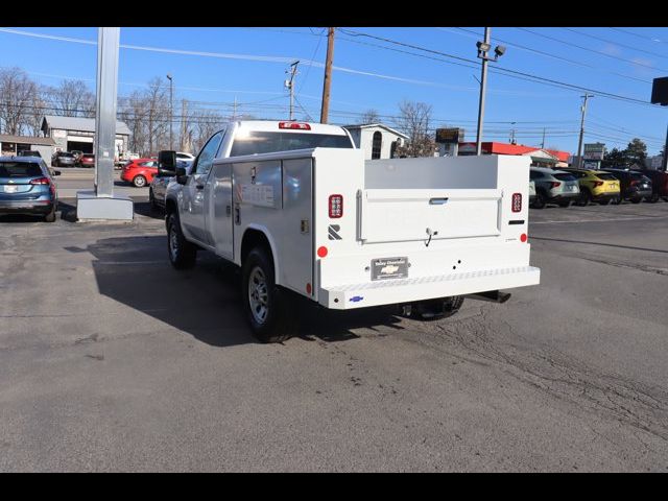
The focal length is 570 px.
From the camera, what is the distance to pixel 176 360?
5012 mm

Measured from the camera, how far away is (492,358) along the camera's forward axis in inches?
202

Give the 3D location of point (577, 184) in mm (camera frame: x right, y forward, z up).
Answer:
(10102, 23625, 2747)

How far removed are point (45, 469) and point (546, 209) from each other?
22.4 meters

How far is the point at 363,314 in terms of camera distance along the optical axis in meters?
6.57

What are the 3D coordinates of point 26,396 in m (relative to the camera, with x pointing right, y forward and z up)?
(-2.26, 4.20, -1.07)

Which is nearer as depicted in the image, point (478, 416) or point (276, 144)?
point (478, 416)

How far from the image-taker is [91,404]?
4082 millimetres

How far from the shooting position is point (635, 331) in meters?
6.05

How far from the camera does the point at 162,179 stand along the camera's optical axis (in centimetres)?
1769

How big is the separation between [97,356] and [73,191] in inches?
955

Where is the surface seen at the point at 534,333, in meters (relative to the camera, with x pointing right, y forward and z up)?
(2.09, 5.94, -0.86)

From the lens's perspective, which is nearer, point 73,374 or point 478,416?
point 478,416

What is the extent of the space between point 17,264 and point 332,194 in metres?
7.18

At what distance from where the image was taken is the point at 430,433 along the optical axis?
368 cm

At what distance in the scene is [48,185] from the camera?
47.7 ft

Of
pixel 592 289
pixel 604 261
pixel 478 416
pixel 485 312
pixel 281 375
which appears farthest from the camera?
pixel 604 261

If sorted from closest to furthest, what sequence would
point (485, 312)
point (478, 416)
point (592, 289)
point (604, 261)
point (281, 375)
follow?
point (478, 416), point (281, 375), point (485, 312), point (592, 289), point (604, 261)

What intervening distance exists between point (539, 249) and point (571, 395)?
7644 mm

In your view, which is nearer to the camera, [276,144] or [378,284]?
[378,284]

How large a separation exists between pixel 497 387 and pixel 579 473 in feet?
4.09

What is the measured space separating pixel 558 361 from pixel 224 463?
3202 millimetres

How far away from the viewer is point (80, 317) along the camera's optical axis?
20.9 feet
